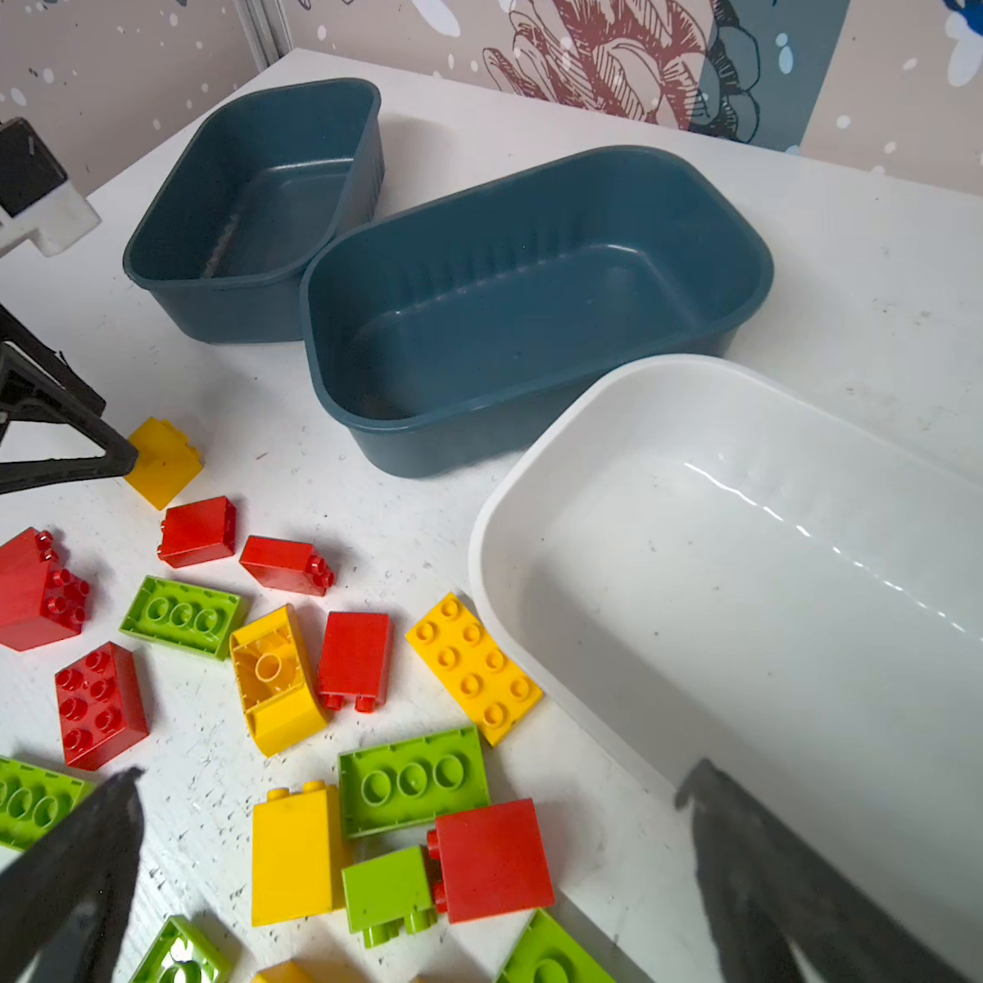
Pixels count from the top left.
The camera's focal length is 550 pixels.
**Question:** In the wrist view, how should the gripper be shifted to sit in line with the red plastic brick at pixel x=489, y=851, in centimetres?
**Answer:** 2.7cm to the right, 11.8cm down

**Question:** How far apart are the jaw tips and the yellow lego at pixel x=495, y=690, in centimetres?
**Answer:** 16.6cm

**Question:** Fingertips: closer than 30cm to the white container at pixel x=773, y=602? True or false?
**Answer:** True

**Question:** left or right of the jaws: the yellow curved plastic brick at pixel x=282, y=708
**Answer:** Left

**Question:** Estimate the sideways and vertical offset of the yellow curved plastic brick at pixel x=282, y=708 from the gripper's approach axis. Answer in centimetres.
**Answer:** 6.2cm to the left, 11.6cm down

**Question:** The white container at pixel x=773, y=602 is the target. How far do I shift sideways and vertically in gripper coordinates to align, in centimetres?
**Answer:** 16.6cm to the right, 7.4cm down

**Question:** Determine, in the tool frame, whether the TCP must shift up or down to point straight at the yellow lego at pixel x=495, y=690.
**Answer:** Down

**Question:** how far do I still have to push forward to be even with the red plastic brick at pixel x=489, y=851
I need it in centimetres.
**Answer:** 6.3cm

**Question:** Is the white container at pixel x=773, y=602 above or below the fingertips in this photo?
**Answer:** Above

